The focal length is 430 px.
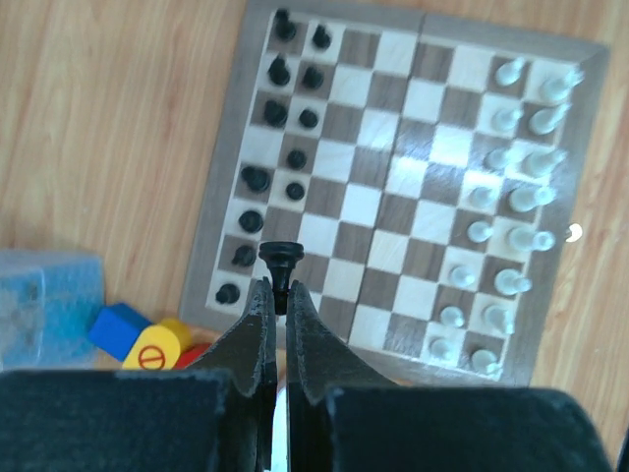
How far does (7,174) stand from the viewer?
1.266 feet

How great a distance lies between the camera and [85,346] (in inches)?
13.88

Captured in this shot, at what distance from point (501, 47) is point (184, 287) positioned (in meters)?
0.318

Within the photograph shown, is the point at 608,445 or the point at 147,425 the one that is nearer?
the point at 147,425

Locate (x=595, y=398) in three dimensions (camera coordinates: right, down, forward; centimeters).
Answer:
(22.9, 13.3, 35.9)

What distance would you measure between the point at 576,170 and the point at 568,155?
1.3cm

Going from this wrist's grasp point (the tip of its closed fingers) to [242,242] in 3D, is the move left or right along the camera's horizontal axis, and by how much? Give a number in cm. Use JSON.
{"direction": "left", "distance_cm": 4.9}

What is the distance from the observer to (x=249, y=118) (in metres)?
0.350

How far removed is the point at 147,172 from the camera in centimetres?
37.9

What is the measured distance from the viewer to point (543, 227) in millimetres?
338

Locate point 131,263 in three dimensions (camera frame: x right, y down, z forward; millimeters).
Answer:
(-169, 25, 379)

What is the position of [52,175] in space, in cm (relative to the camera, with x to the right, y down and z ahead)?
(-24.7, -5.7, 38.4)

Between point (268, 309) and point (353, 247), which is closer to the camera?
point (268, 309)

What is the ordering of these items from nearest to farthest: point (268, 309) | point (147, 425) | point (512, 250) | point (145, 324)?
point (147, 425) < point (268, 309) < point (512, 250) < point (145, 324)

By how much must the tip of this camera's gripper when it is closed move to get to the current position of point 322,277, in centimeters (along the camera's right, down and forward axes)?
(1.7, 1.5, 19.7)

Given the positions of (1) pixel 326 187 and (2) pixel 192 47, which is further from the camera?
(2) pixel 192 47

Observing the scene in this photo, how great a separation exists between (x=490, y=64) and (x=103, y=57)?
0.337 meters

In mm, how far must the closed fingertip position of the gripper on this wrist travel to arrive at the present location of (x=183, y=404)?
117

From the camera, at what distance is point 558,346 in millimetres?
361

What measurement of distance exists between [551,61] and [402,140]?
0.127m

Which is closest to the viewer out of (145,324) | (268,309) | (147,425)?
(147,425)

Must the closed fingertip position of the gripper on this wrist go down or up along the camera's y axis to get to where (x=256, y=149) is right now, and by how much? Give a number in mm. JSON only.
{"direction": "up", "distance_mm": 90}

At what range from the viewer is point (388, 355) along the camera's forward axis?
342 millimetres

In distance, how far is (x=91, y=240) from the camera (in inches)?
15.01

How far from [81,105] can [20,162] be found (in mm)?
81

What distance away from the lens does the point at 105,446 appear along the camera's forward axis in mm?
30

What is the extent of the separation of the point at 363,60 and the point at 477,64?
0.088 meters
